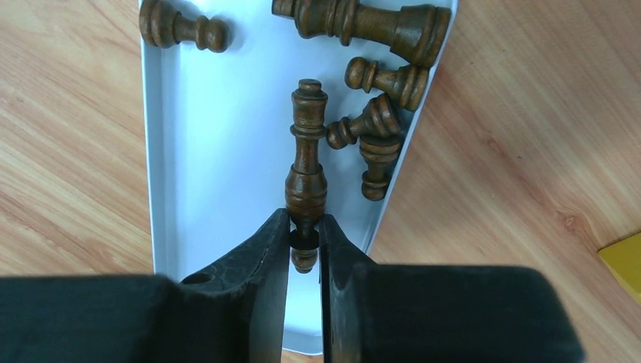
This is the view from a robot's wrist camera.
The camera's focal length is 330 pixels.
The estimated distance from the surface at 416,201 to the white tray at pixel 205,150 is 9.5 centimeters.
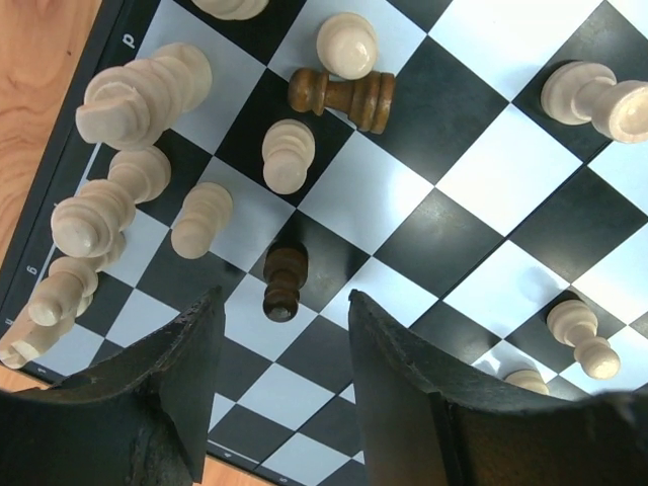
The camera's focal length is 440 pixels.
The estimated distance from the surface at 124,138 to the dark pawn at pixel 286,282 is 7.1 centimeters.
